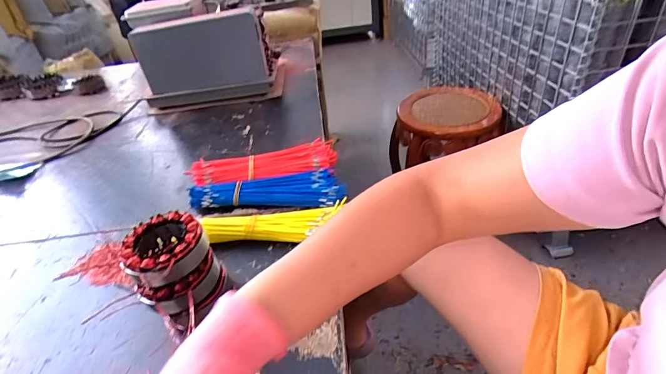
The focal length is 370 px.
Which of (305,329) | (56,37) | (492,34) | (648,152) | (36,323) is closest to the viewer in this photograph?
(648,152)

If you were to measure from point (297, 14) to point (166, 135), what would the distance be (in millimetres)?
668

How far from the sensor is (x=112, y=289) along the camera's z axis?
1.624ft

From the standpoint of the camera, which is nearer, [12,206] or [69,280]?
[69,280]

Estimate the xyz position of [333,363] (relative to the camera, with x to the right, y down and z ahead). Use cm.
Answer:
(0.0, 18.3, 38.1)

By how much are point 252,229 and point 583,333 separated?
42.2 cm

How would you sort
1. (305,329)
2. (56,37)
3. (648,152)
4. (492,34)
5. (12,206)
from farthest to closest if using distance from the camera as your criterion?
(56,37), (492,34), (12,206), (305,329), (648,152)

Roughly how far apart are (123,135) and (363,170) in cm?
97.7

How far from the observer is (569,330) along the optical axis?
0.414 meters

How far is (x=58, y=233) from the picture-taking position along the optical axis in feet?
2.007

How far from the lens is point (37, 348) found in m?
0.443

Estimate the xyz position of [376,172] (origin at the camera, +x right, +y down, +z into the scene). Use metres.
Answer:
(0.177, -0.060, 1.493)

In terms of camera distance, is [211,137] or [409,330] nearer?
[211,137]

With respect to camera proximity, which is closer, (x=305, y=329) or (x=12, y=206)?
(x=305, y=329)

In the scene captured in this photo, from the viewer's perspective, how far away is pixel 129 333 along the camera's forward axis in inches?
17.11

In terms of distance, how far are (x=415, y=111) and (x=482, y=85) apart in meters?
0.256

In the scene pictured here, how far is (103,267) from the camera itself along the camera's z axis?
0.526 metres

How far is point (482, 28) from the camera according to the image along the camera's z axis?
1176mm

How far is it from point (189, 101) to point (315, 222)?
23.29 inches

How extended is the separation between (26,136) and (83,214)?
1.468 feet

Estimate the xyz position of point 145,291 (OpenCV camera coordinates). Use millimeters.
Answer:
(-197, 110, 387)

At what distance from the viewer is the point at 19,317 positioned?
48.2 cm

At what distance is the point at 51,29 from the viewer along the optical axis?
1.950 meters
